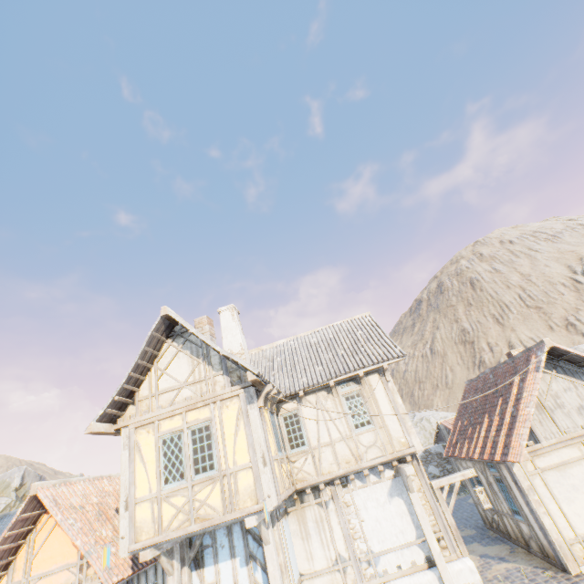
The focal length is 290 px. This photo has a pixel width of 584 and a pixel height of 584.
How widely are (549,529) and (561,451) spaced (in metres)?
2.37

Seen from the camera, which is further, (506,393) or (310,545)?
(506,393)

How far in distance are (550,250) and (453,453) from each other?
76.3 metres

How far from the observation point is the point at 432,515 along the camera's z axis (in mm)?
9508

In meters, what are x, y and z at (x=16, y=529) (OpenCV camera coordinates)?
(-8.36, 7.22, 8.88)

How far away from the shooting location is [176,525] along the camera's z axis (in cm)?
738

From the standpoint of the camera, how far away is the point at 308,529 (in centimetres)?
984

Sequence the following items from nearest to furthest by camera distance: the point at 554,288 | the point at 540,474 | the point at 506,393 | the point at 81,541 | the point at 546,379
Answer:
the point at 81,541
the point at 540,474
the point at 546,379
the point at 506,393
the point at 554,288

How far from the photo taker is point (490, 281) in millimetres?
69312

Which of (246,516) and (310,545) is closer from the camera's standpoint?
(246,516)

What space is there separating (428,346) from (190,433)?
7260 centimetres

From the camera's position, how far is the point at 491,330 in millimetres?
57375

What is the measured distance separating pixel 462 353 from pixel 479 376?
167 ft

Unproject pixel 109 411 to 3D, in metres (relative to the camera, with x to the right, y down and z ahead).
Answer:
(-5.22, 3.40, 8.33)

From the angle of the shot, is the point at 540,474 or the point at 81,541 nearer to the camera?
the point at 81,541

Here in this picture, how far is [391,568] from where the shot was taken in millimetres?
9070

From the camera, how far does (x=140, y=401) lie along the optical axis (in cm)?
899

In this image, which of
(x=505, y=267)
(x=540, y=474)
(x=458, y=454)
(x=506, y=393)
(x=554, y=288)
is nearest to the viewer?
(x=540, y=474)

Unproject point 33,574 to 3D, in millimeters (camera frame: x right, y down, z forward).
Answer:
(-7835, 8554, 8844)

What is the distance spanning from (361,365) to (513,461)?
533 cm

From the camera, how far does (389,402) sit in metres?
10.7

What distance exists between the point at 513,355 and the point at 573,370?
240 centimetres

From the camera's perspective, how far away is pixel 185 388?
352 inches
